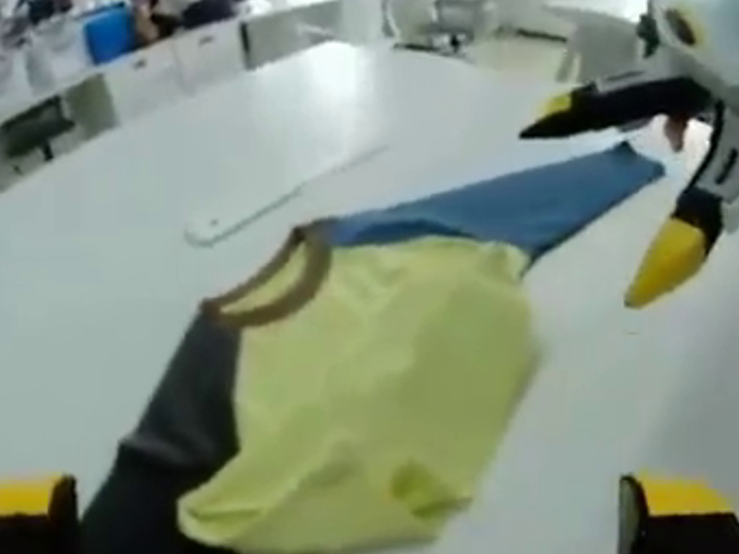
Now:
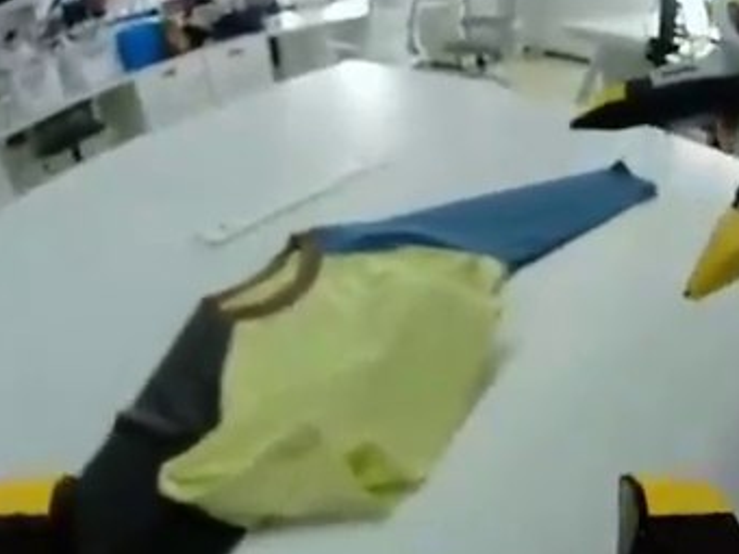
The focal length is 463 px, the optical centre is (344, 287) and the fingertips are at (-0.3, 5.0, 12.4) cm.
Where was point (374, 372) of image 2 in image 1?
[403, 380]
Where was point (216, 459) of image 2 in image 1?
[240, 491]
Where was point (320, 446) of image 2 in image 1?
[356, 470]
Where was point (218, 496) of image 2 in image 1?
[249, 535]
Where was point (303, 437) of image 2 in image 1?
[337, 462]
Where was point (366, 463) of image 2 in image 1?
[408, 485]
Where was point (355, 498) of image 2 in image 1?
[399, 524]
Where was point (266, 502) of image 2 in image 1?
[303, 537]
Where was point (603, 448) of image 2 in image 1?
[647, 451]
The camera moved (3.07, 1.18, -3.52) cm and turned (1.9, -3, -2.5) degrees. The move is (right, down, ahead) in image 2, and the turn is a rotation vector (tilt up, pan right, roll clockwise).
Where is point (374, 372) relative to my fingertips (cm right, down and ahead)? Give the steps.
Match in image 1: (403, 380)
Lens distortion: small
Corrected for the turn = (403, 380) rotated by (-1.9, 3, 2.5) degrees = (424, 400)
Disparity in x = 424 - 374 = 50 px
Pixels from centre = 424 - 344 = 80 px
Depth = (focal length × move right - pixels from centre × move ahead) / disparity = (463 × 3.07 - 80 × (-3.52)) / 50 = (1421.41 - (-281.6)) / 50 = 1703.01 / 50 = 34.1 cm
Right of the camera ≈ 2.3 cm
Down from the camera ≈ 6.4 cm
From the fingertips = (right, down, depth) - fingertips = (2.3, 6.4, 34.1) - (-0.3, 5.0, 12.4) = (2.6, 1.4, 21.7) cm
Would closing now pinch that exact spot? no
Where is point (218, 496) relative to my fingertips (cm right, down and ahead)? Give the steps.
Match in image 1: (249, 535)
Lens distortion: too large to triangulate
Estimated depth ≈ 24.5 cm
Right of the camera ≈ -7.4 cm
Down from the camera ≈ 12.3 cm
From the fingertips = (right, down, depth) - fingertips = (-7.4, 12.3, 24.5) - (-0.3, 5.0, 12.4) = (-7.1, 7.3, 12.1) cm
Would closing now pinch that exact spot? no
